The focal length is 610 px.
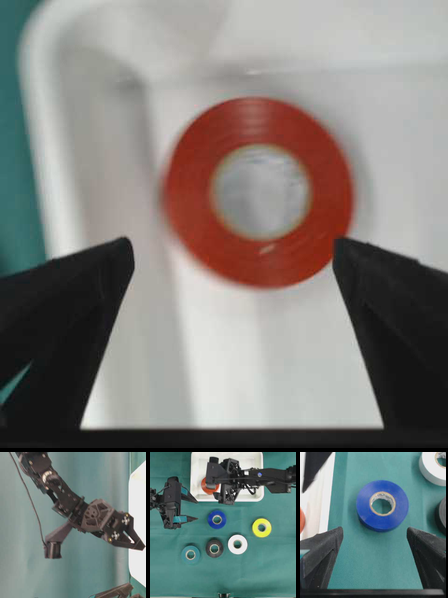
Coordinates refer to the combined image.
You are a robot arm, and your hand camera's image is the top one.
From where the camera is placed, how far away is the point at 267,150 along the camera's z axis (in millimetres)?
241

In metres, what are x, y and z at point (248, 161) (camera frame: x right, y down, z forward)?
(0.010, -0.025, 0.244)

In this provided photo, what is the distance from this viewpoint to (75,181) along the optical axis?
204 mm

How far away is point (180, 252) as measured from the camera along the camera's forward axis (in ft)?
0.783

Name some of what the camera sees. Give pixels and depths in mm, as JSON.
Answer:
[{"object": "white case", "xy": [443, 141], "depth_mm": 257}, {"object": "orange-red tape", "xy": [258, 267], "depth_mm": 227}]

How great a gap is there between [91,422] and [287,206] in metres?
0.112

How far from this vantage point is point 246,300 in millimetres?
241

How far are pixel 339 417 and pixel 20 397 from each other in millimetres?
157

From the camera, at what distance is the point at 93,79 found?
0.229 metres

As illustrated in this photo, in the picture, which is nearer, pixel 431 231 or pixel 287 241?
pixel 287 241

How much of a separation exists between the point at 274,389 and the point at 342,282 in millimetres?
107

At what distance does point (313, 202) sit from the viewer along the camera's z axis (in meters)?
0.235

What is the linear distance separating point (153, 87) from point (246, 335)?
0.345 feet

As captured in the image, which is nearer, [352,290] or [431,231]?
[352,290]

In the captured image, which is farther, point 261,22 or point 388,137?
point 388,137

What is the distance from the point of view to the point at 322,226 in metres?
0.233

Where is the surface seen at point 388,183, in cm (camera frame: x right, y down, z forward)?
(6.9, -1.7, 25.3)

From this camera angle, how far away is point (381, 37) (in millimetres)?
244
